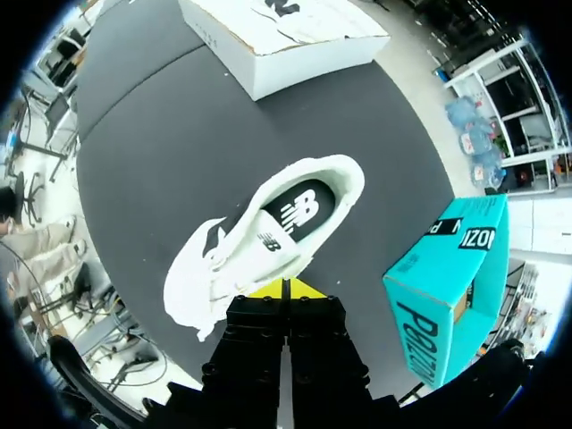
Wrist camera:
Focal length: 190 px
* **far object the shoe at (269, 236) vs the dark insole at (295, 215):** the dark insole
* **measured depth of the point at (126, 219):** 9 inches
* **closest to lens, the point at (296, 171) or the point at (220, 185):** the point at (296, 171)
* **the shoe at (269, 236) to the point at (196, 349) dist:** 11 inches
* **sensor-to-point at (196, 349) distance:** 9 inches
* **the point at (301, 111) distance to camera:** 11 inches
* **camera range to the point at (303, 79):** 10 inches
* **the point at (220, 185) / the dark insole at (295, 215) distance:** 4 inches
